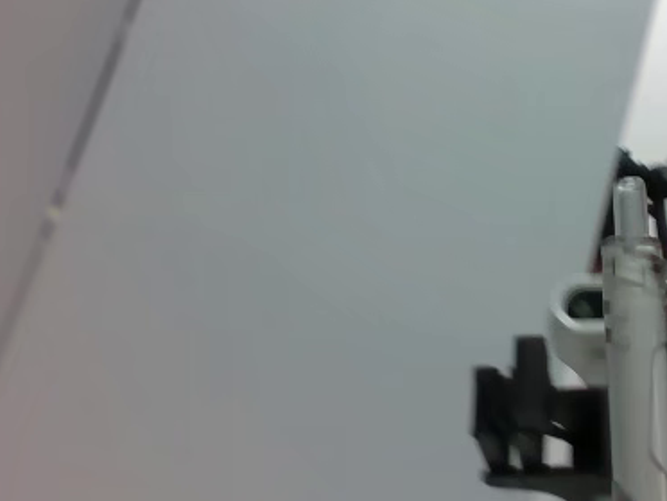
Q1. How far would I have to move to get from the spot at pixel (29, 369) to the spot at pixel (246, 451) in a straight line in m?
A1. 0.168 m

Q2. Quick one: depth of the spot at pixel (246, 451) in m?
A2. That's 0.779 m.

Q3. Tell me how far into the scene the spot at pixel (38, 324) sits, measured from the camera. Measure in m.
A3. That's 0.810 m.

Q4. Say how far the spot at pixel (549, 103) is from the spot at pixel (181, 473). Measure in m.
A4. Around 0.376 m.

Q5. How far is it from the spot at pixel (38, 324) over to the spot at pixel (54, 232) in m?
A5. Looks like 0.067 m.

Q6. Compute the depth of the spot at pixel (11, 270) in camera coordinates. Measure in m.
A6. About 0.793 m.

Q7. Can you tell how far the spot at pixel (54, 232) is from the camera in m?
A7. It's 0.820 m away.

